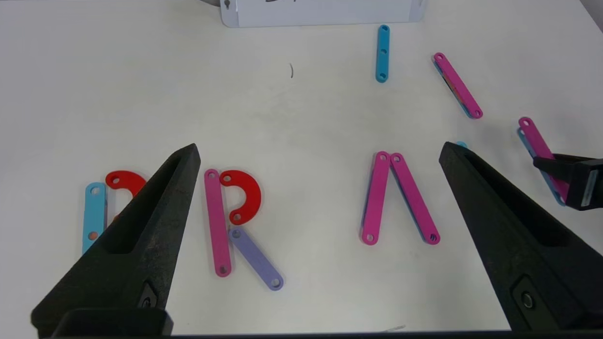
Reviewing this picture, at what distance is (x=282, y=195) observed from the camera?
399mm

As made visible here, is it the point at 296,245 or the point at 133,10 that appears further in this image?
the point at 133,10

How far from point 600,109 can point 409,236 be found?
0.477 m

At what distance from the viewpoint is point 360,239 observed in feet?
1.294

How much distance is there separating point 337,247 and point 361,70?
11.49 inches

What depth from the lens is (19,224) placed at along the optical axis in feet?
1.101

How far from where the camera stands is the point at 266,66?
1.575ft

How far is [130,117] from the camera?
40.6 cm

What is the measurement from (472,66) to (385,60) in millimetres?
169

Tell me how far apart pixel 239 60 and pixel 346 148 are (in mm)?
213

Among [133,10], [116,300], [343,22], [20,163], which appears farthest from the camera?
[343,22]

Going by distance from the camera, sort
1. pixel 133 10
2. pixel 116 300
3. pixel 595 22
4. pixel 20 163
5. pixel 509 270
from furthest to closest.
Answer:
1. pixel 595 22
2. pixel 133 10
3. pixel 20 163
4. pixel 509 270
5. pixel 116 300

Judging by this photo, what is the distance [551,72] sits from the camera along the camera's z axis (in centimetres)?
58.7

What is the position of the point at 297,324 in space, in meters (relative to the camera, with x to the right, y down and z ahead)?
(-0.004, 0.171, 0.345)

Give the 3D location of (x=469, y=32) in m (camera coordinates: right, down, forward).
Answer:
(0.321, -0.264, 0.594)

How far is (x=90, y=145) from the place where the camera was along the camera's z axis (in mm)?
382

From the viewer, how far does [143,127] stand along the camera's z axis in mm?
404

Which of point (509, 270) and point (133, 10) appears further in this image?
point (133, 10)

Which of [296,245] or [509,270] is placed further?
[296,245]

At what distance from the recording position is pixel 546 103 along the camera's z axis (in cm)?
55.0

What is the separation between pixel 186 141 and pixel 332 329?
0.949 feet

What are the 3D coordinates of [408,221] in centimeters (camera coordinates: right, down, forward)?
(14.2, 6.9, 41.5)

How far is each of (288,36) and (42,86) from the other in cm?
35.7
